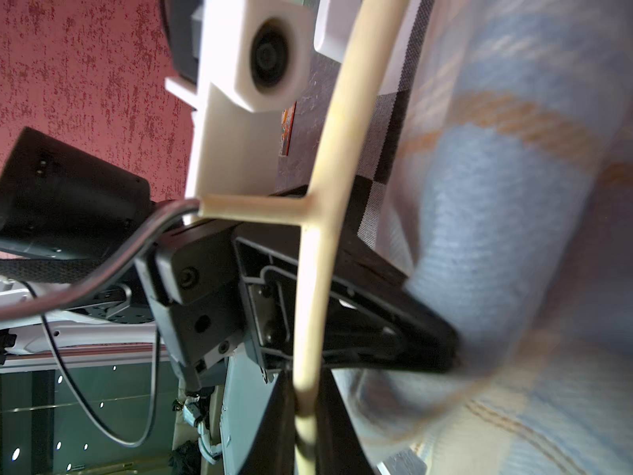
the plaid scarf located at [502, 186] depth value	5.7 centimeters
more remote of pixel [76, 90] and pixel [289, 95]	pixel [76, 90]
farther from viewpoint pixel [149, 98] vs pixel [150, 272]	pixel [149, 98]
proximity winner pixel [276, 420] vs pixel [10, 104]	pixel [276, 420]
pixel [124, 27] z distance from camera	53.4 centimeters
